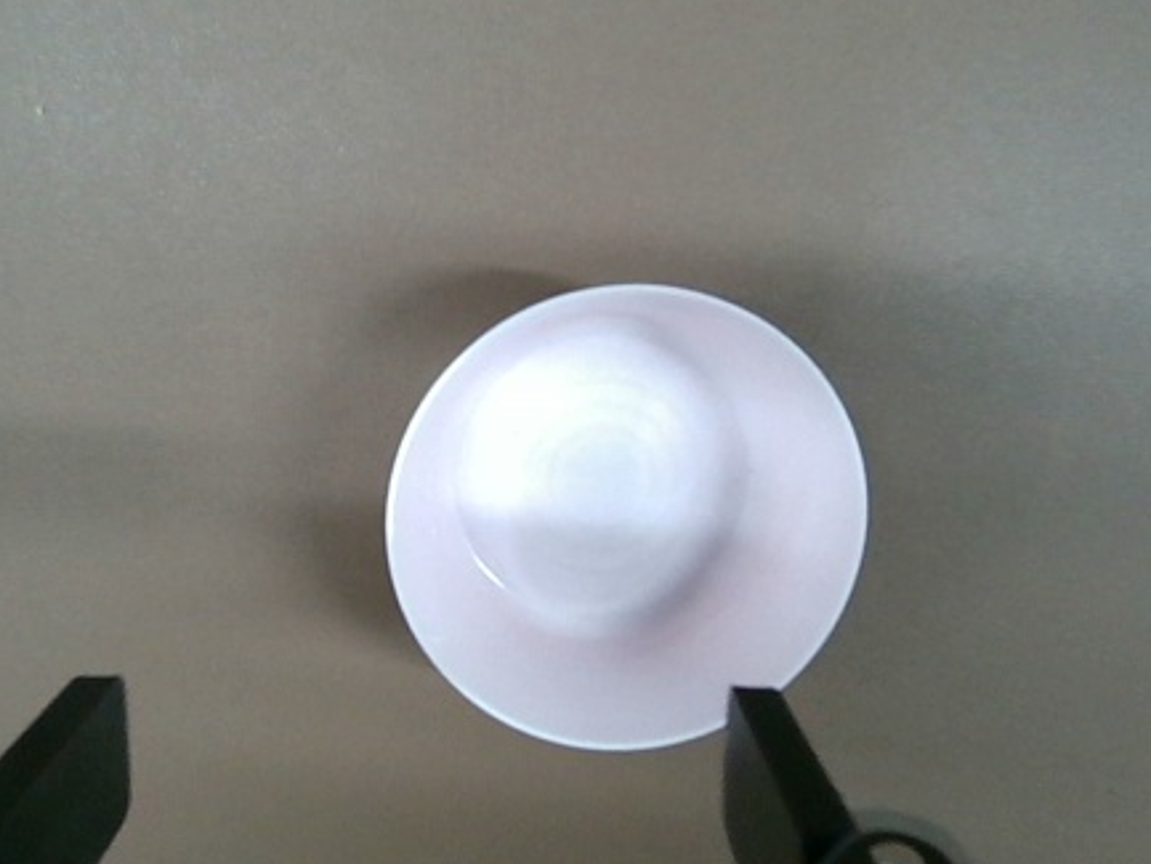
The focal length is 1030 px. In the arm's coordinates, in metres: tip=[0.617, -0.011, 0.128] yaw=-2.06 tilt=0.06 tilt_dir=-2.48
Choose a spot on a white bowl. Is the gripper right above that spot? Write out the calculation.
White bowl: at (628, 519)
Going straight down, the gripper lands at: (429, 551)
Error right in the image ≈ 0.057 m
Error up in the image ≈ -0.001 m
Image right, in the arm's axes = (cos(yaw), sin(yaw)) = (cos(-2.06), sin(-2.06)) = (-0.470, -0.883)
Image up, in the arm's axes = (-sin(yaw), cos(yaw)) = (0.883, -0.470)
Move = error right × image right + error up × image up = 0.057 × (-0.470, -0.883) + (-0.001) × (0.883, -0.470) = (-0.028, -0.050) m
Goal = tip + move = (0.617, -0.011) + (-0.028, -0.050) = (0.589, -0.061) m
Distance to move = √((-0.028)² + (-0.050)²) = 0.057 m
Lined up (within 0.02 m)? 0.057 ≥ 0.02, so no
